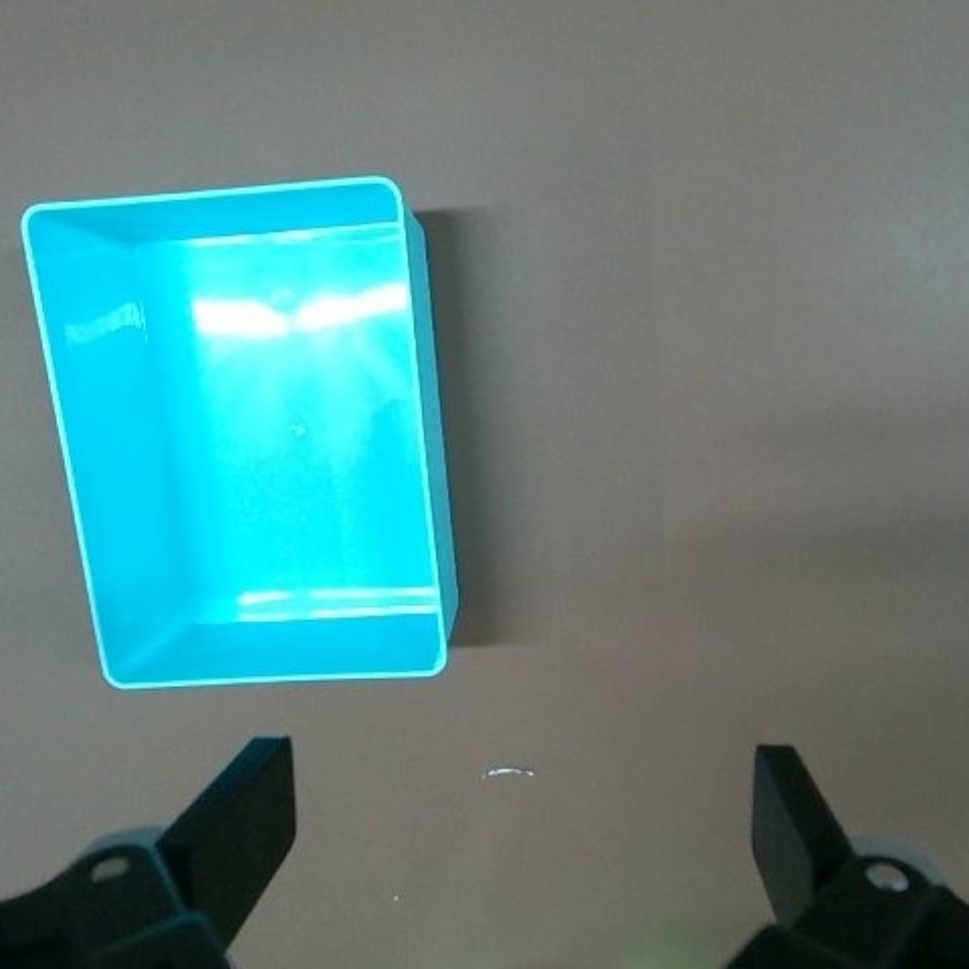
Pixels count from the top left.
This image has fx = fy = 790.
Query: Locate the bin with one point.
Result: (426, 426)
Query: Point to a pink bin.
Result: I can't see the pink bin here.
